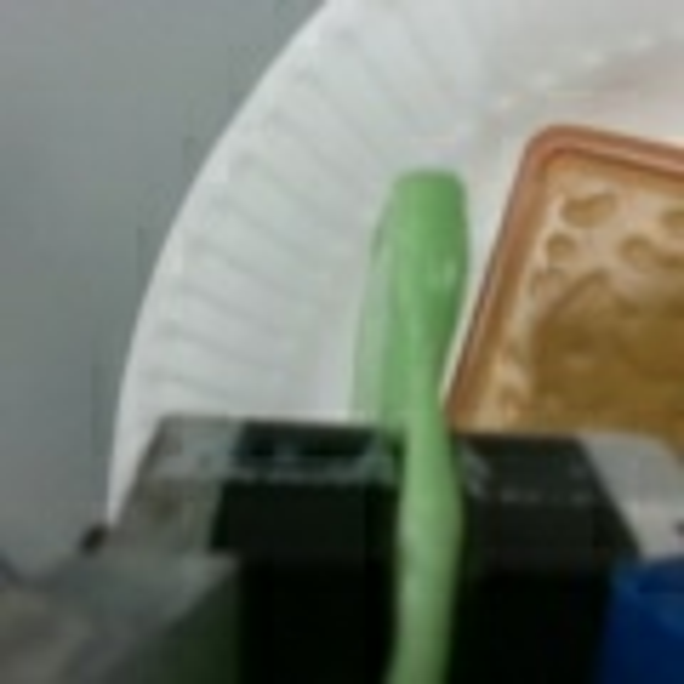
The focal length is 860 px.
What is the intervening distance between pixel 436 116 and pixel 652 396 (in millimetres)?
57

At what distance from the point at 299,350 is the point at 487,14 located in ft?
0.217

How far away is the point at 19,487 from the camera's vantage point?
0.725 ft

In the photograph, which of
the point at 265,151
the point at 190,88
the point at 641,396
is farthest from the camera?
the point at 190,88

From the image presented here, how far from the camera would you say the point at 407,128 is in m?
0.142

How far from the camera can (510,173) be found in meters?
0.141

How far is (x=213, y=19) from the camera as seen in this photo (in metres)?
0.184

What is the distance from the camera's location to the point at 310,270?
6.15 inches

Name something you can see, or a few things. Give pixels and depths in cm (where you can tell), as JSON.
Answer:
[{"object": "green disc", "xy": [413, 327]}, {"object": "plate", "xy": [242, 270], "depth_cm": 15.9}, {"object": "toast", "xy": [601, 316], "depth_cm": 12.1}]

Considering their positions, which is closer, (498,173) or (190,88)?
(498,173)

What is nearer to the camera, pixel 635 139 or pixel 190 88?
pixel 635 139

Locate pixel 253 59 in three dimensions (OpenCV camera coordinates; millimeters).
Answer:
(-24, -63, 178)

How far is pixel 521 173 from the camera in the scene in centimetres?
12.7

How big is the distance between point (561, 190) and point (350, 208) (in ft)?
0.132

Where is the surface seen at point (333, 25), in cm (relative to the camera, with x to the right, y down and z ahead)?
(-0.6, -5.5, 14.0)

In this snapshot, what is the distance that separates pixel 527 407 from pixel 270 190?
0.061 metres

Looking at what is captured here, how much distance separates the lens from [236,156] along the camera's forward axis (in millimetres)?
154

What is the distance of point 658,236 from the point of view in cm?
11.7
